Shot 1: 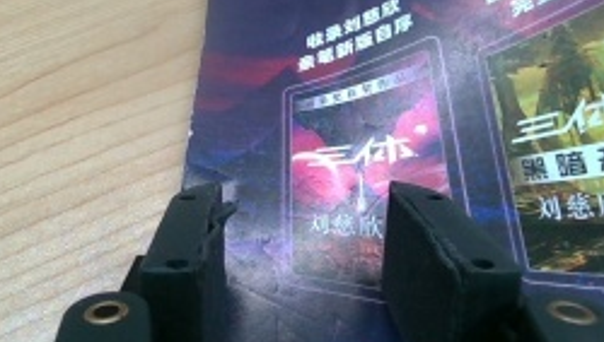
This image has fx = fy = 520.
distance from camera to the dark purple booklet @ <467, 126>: 121 millimetres
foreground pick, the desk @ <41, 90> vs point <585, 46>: point <585, 46>
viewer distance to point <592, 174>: 106 millimetres
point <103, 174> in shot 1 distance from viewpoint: 130 millimetres
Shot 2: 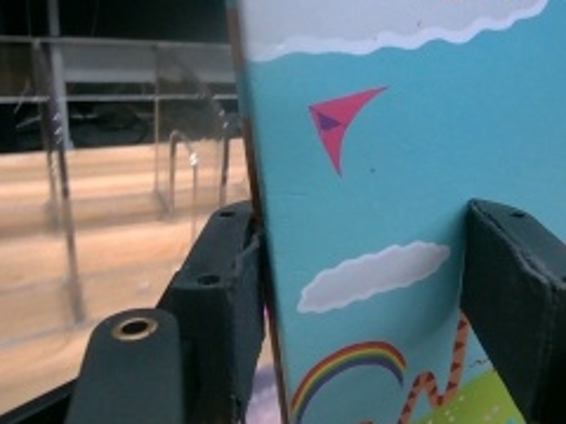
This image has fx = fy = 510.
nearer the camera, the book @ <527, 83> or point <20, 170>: the book @ <527, 83>
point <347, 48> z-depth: 71 millimetres
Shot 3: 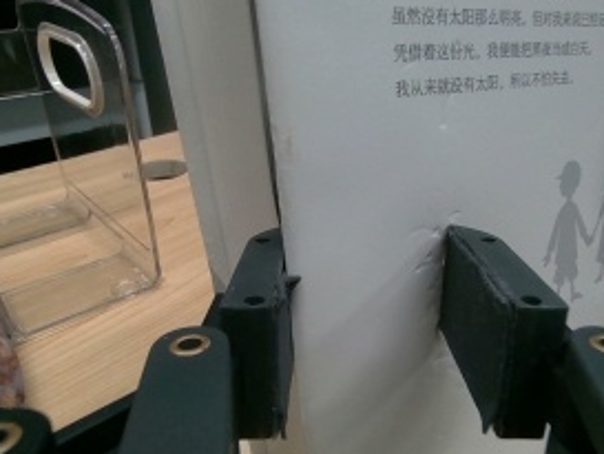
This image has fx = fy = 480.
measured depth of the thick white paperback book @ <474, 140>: 92 millimetres
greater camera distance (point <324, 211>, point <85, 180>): point <85, 180>
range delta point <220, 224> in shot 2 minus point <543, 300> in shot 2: 24 millimetres
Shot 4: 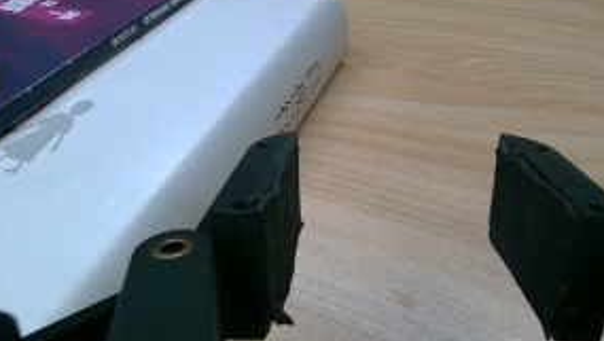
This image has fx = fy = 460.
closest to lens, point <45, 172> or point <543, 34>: point <45, 172>
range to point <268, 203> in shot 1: 124 millimetres
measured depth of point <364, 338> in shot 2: 90 millimetres
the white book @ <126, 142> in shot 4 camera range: 143 millimetres
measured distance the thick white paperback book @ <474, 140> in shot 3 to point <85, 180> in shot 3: 285 millimetres
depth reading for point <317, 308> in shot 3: 82 millimetres
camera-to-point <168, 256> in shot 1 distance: 73 millimetres
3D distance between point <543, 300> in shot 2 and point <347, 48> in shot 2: 44 millimetres
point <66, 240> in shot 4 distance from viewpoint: 122 millimetres
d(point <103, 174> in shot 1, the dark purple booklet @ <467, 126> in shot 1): 89 millimetres
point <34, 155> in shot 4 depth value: 143 millimetres
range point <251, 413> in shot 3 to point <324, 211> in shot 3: 34 millimetres
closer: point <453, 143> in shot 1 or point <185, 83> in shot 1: point <453, 143> in shot 1
